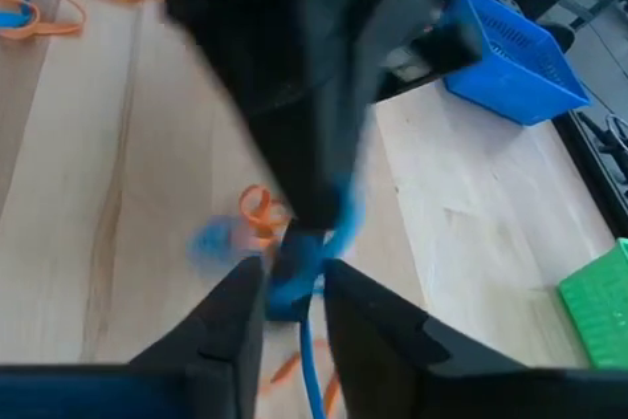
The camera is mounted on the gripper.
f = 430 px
> Does the green basket located at (x=618, y=292) come after or before the image centre in a right-to-left scan?
before
> Is less or more of the green basket located at (x=618, y=292) found on the photo's right half than on its left half?
more
